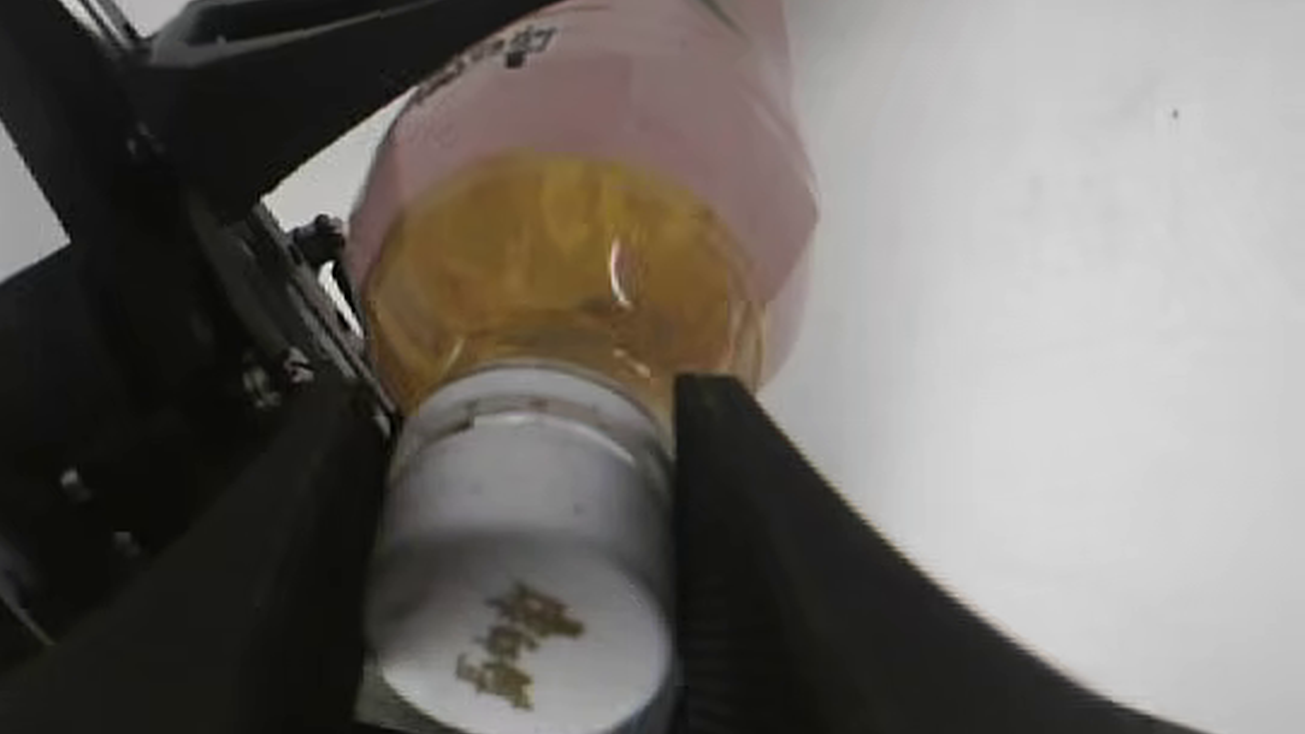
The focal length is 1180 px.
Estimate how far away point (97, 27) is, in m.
0.177
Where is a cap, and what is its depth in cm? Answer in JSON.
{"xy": [516, 612], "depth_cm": 10.4}
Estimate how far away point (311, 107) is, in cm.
17.4
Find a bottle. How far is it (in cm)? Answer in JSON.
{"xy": [586, 215], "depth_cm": 13.1}
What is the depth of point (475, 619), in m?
0.104
